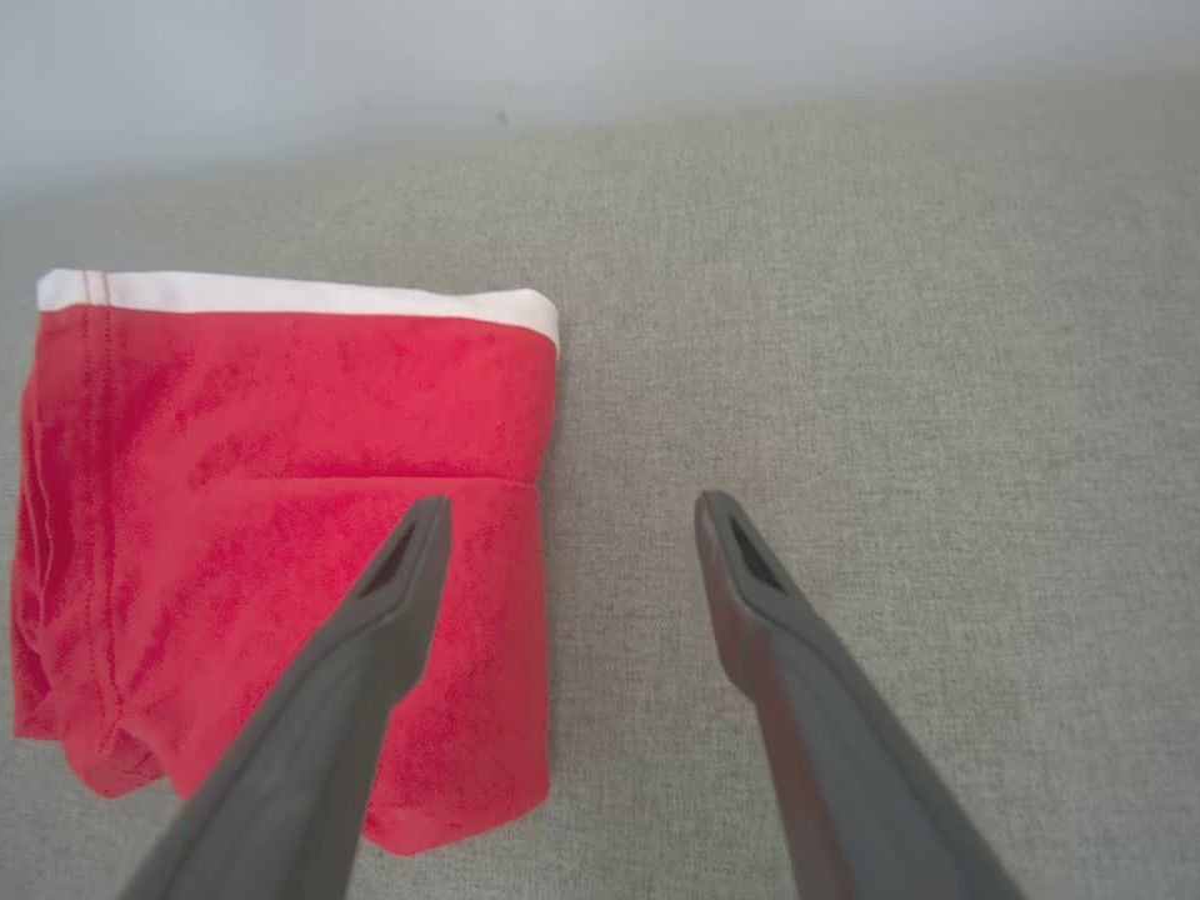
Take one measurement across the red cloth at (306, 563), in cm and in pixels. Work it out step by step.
Actual span: about 15.5 cm
Edge pixels: (16, 549), (542, 576)
Span in the image = sqrt((542 - 16)^2 + (576 - 549)^2) = 527 px
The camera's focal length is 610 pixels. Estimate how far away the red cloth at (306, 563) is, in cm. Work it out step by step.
Depth = focal length * actual span / span in the image = 610 * 15.5 / 527 = 17.9 cm
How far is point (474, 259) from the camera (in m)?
0.250
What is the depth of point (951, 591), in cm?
17.5
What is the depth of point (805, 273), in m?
0.221
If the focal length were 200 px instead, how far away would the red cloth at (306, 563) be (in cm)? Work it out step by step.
Depth = focal length * actual span / span in the image = 200 * 15.5 / 527 = 5.9 cm
